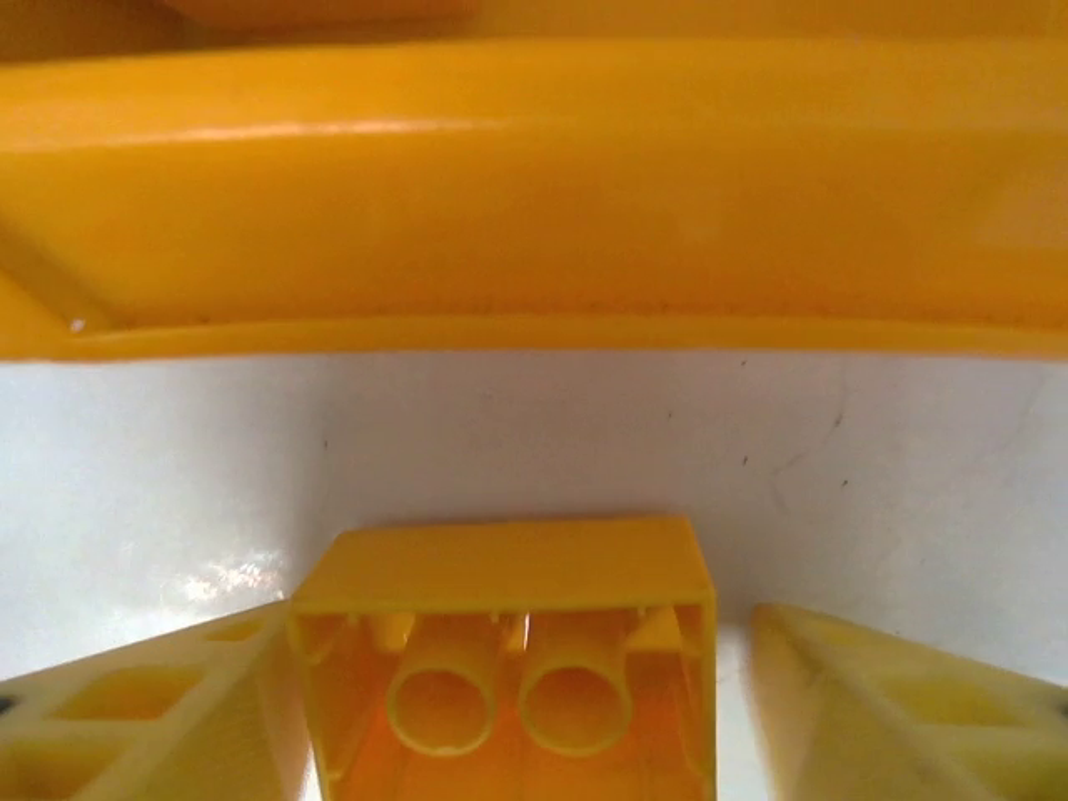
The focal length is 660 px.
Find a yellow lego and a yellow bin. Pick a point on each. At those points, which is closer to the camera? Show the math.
Yellow lego: at (503, 578), depth ≈ 7.5 cm
Yellow bin: at (534, 167), depth ≈ 4.2 cm
Comparison: 4.2 < 7.5
Closer to the camera: yellow bin
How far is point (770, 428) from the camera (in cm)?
8.8
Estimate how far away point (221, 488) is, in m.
0.10
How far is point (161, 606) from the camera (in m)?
0.10
